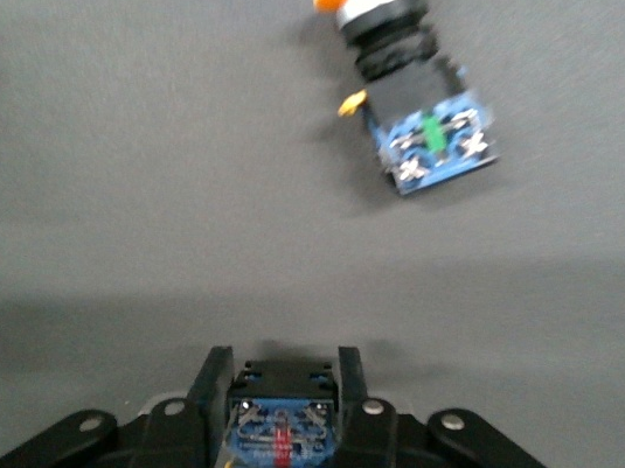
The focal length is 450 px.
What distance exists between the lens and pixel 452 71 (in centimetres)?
14.4

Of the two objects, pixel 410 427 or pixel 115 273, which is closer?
pixel 410 427

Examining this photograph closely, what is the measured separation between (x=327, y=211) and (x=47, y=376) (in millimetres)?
133

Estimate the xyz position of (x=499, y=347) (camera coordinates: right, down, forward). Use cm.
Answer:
(7.3, 4.4, 17.8)

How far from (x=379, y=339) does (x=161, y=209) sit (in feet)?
0.324

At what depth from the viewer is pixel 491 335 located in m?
0.178

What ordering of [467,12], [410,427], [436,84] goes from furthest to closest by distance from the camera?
[467,12], [436,84], [410,427]

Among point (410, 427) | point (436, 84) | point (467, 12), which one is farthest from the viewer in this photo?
point (467, 12)

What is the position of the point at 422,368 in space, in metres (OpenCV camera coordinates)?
(0.043, 0.053, 0.180)

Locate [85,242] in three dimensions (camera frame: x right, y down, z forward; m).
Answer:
(-0.089, 0.003, 0.176)

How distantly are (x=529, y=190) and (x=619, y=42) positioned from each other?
0.205 ft

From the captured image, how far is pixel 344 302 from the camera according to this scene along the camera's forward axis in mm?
177

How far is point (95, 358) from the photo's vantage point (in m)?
0.182

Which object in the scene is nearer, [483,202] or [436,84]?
[436,84]

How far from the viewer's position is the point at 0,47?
0.168 meters

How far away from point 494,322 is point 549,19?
0.115 metres

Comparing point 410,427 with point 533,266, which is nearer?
point 410,427

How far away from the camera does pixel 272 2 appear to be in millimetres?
164

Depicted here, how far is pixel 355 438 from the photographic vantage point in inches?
4.10

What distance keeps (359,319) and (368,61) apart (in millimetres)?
95

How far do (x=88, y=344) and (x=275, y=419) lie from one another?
0.286ft

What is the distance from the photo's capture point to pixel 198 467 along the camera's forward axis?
11.7 centimetres

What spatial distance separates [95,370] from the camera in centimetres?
18.2
